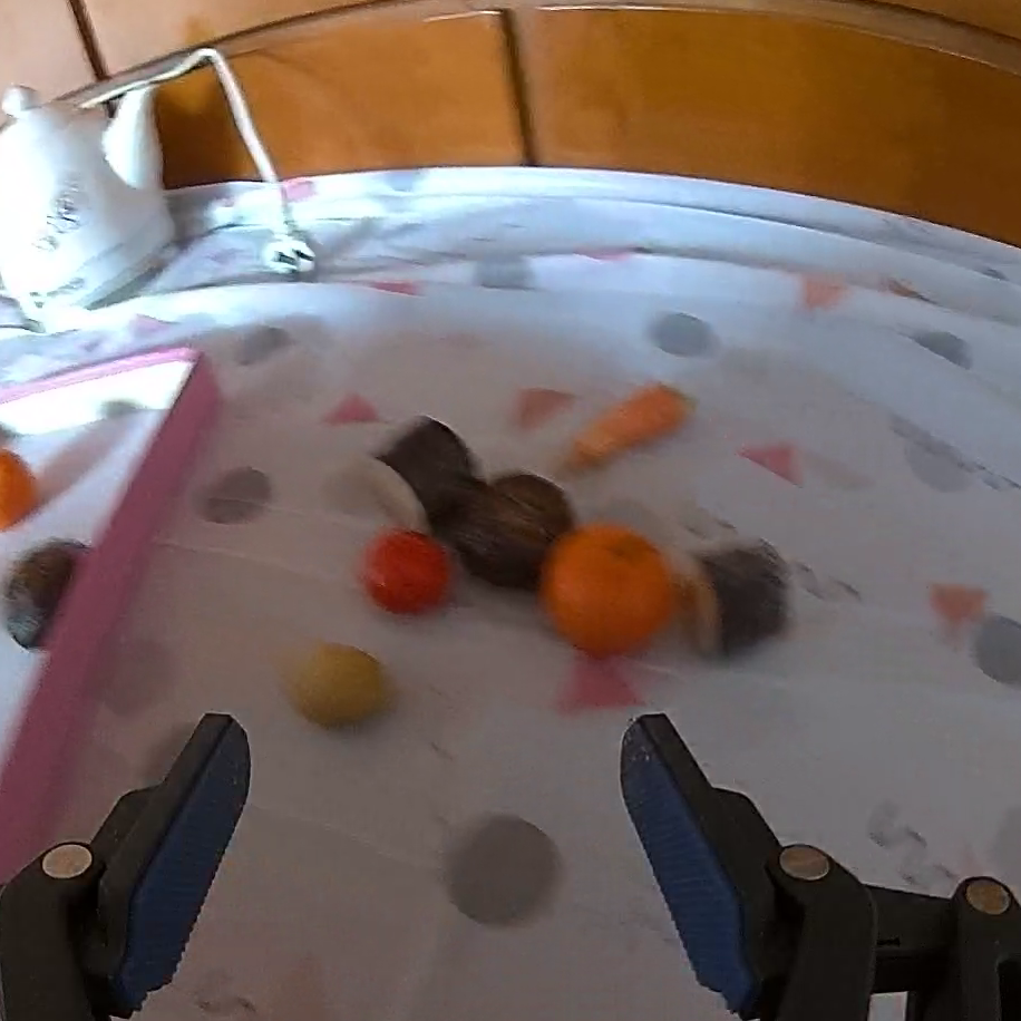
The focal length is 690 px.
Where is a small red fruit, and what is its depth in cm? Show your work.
Pixel: (407, 569)
Edge pixels: (361, 572), (450, 572)
Size in pixels = 450 − 361 = 89 px
True size ≈ 2.9 cm
Depth = focal length × true size / size in pixels = 690 × 2.9 / 89 = 22.5 cm
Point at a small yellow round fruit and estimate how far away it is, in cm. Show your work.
Pixel: (339, 684)
Edge pixels: (293, 706), (379, 663)
Size in pixels = √((379 − 293)² + (706 − 663)²) = 96 px
True size ≈ 2.9 cm
Depth = focal length × true size / size in pixels = 690 × 2.9 / 96 = 20.8 cm
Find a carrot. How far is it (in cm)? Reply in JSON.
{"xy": [649, 412], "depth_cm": 25.9}
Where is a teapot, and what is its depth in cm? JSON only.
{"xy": [73, 211], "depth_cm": 40.5}
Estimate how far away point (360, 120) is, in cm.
43.5
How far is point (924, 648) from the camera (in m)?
0.18
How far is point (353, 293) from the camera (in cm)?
34.9
